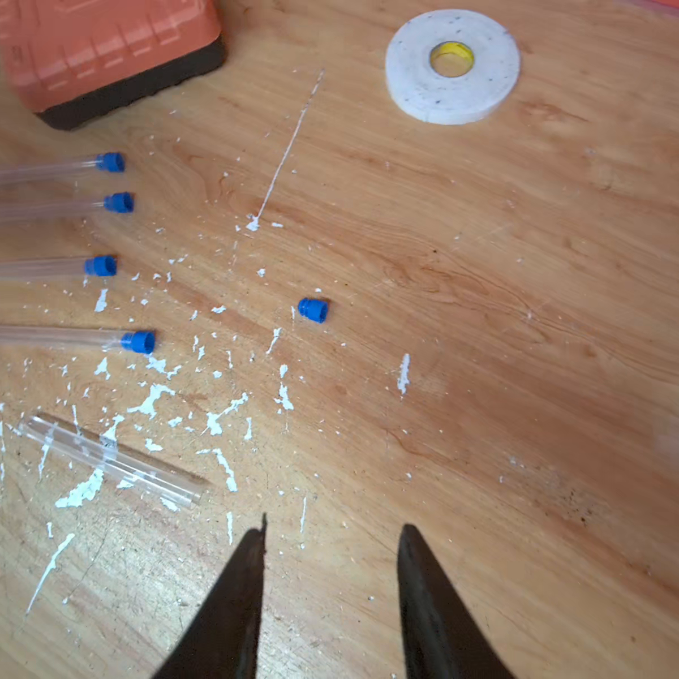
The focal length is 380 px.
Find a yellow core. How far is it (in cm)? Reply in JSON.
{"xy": [453, 51], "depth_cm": 37.0}
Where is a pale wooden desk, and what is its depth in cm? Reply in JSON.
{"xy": [565, 236], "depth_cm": 30.7}
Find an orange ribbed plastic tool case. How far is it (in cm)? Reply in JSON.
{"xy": [107, 52], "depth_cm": 33.3}
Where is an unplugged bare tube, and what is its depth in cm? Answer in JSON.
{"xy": [112, 463], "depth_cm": 27.9}
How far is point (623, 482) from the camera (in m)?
0.252
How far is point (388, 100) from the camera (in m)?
0.362
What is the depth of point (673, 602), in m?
0.232
